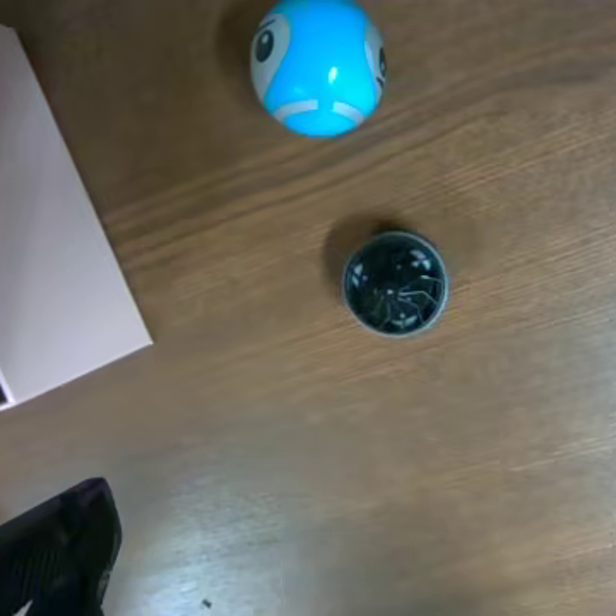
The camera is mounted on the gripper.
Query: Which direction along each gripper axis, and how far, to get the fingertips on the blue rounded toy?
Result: About 2.9 cm left, 7.1 cm up and 17.4 cm forward.
